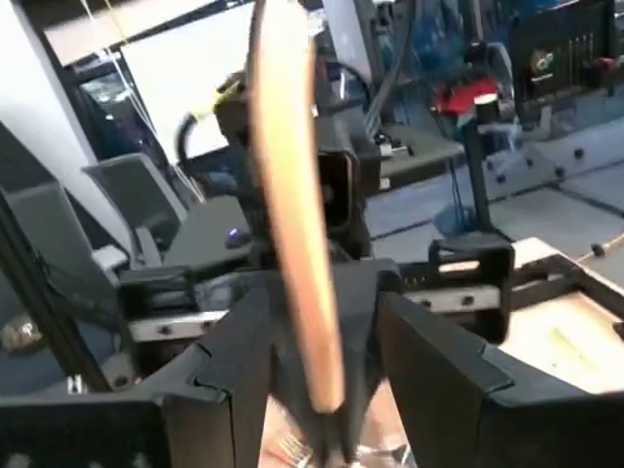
<question>Which would the camera see as farther away: the spot at pixel (551,255) or the spot at pixel (514,239)?
(a) the spot at pixel (551,255)
(b) the spot at pixel (514,239)</question>
<answer>b</answer>
<question>The spot at pixel (206,34) and the spot at pixel (377,174): which one is nearer to the camera?
(a) the spot at pixel (377,174)
(b) the spot at pixel (206,34)</question>
<answer>a</answer>
<question>Please give distance of the spot at pixel (377,174) from the spot at pixel (551,255).
(a) 1.17m
(b) 0.60m</question>
<answer>b</answer>
<question>Let me know whether the spot at pixel (79,112) is farther from the camera than 2m.
(a) Yes
(b) No</question>
<answer>a</answer>
<question>Tell me the distance from the viewpoint to the spot at pixel (463,86).
(a) 4.75m
(b) 2.48m</question>
<answer>b</answer>
<question>distance from camera to the spot at pixel (290,316)?
(a) 0.29m
(b) 0.17m
(c) 0.50m
(d) 0.87m</question>
<answer>b</answer>
<question>How far apart are the spot at pixel (463,86) and the spot at pixel (290,316) in real space, point to point?
(a) 2.63m
(b) 1.29m</question>
<answer>a</answer>
